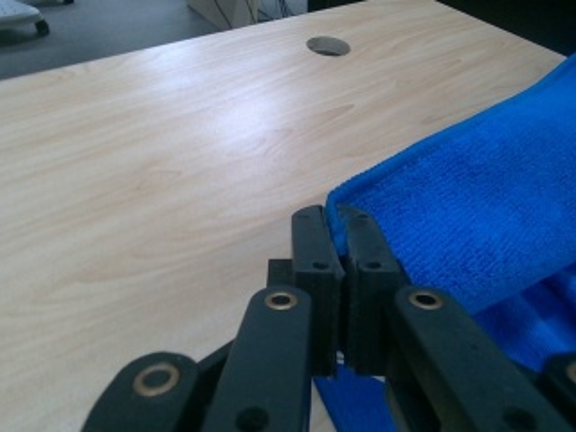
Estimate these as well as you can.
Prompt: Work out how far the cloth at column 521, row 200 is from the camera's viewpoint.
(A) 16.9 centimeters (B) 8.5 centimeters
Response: (A)

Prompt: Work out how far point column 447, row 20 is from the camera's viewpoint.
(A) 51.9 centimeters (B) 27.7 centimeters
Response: (A)

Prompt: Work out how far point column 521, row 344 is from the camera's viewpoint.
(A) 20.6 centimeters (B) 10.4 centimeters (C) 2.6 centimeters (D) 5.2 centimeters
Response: (A)

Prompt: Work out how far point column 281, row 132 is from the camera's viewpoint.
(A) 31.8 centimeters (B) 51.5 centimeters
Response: (A)

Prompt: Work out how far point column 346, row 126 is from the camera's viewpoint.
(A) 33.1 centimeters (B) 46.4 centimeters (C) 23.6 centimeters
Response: (A)

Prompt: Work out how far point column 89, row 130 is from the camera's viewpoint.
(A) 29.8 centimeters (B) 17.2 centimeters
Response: (A)

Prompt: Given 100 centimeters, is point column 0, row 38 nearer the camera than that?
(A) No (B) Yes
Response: (A)

